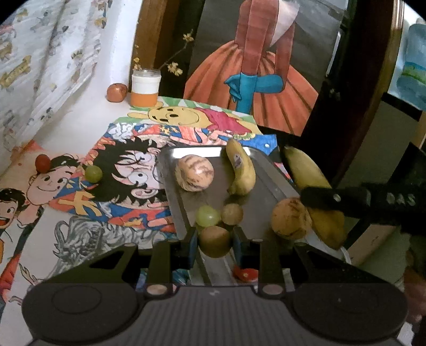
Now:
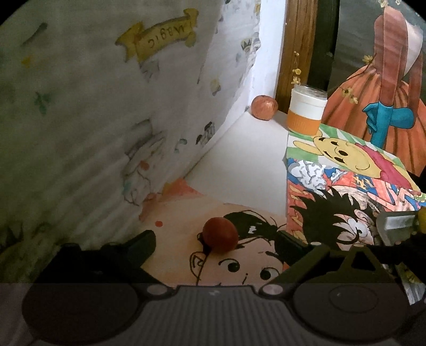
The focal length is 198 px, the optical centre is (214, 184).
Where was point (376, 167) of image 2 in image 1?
[207, 121]
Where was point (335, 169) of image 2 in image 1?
[144, 124]
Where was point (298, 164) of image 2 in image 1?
[115, 126]
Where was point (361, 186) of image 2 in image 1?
[165, 133]
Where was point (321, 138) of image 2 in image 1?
[159, 108]
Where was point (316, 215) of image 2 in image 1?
[109, 152]
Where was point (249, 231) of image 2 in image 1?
[62, 163]
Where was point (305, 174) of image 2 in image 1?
[118, 131]
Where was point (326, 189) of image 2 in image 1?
[130, 138]
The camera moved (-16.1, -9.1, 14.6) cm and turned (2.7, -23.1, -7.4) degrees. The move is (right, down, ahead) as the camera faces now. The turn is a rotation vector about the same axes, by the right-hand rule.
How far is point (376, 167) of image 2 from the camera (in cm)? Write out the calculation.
Match in image 1: (207, 121)
Lens distortion: too large to triangulate
Depth ≈ 33.6 cm
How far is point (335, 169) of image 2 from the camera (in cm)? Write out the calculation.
Match in image 1: (144, 124)
Lens distortion: too large to triangulate
Depth ≈ 27.2 cm
